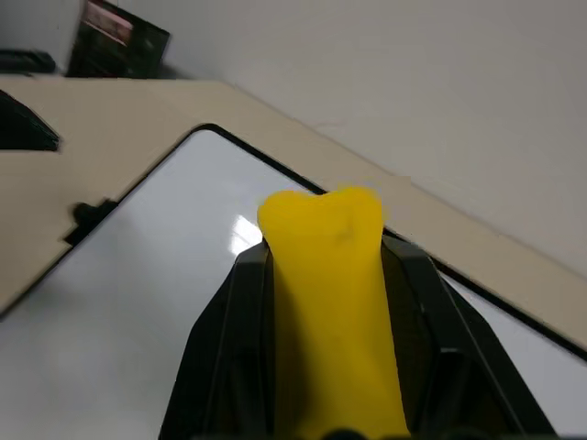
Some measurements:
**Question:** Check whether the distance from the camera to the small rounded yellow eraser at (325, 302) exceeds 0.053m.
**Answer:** yes

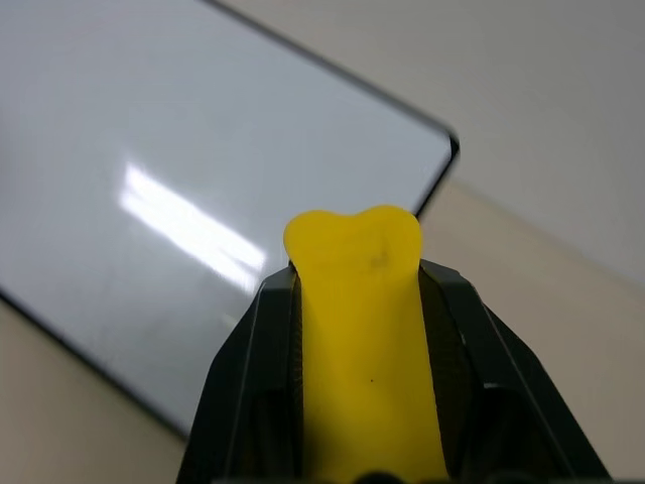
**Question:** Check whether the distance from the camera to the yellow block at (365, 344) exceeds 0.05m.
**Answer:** yes

